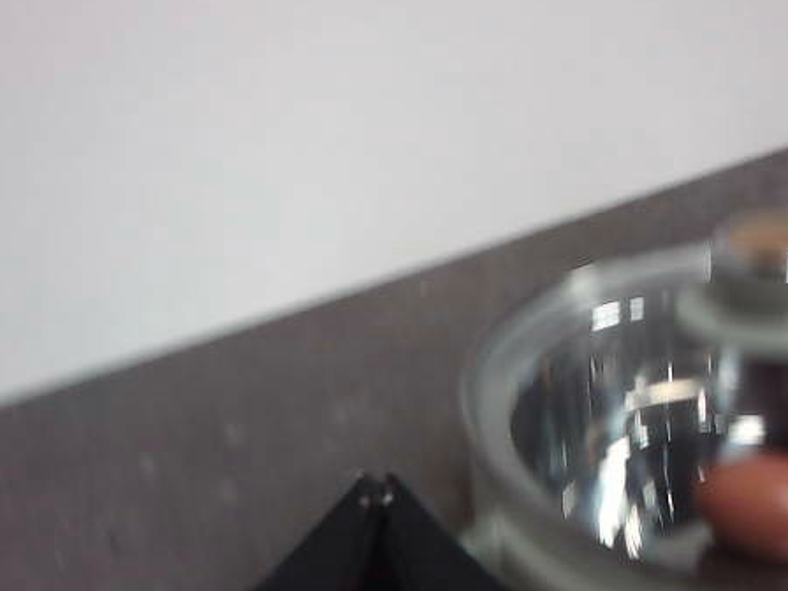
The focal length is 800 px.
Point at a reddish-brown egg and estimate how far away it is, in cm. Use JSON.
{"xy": [774, 507], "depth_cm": 31.5}
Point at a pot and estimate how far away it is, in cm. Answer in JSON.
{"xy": [503, 542], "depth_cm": 27.1}
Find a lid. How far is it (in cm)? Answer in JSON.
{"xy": [778, 262], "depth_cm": 26.2}
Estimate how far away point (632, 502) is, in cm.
39.6
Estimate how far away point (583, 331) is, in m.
0.38
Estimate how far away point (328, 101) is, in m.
0.73
